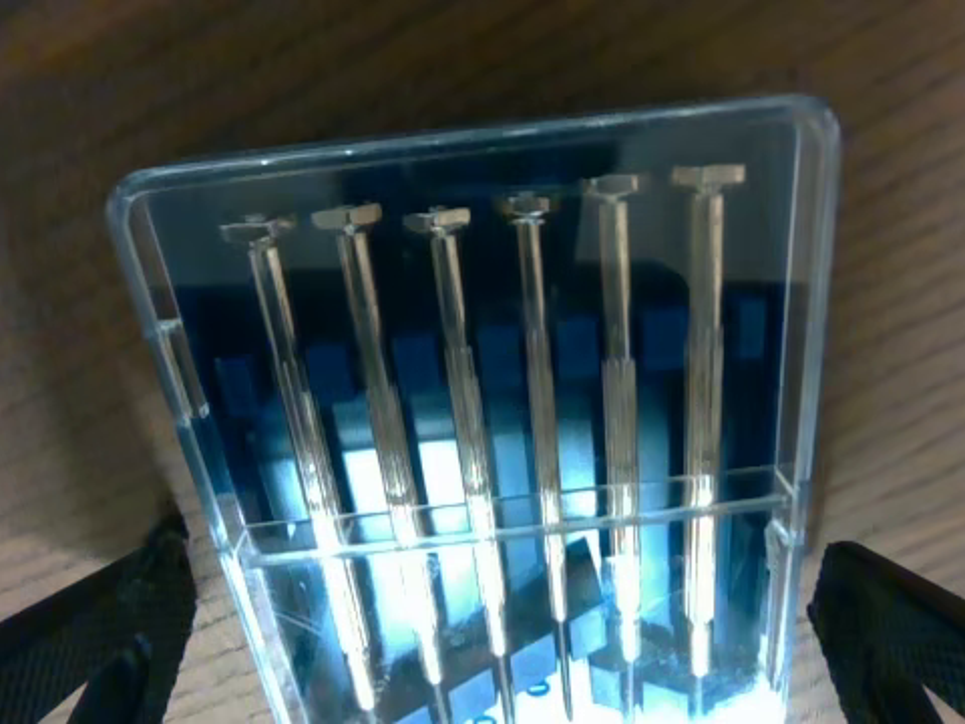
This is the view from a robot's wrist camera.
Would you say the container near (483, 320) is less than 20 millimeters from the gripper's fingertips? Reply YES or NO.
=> NO
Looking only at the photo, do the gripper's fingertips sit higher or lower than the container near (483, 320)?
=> lower
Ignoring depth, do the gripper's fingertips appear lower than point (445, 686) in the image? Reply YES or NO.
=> NO
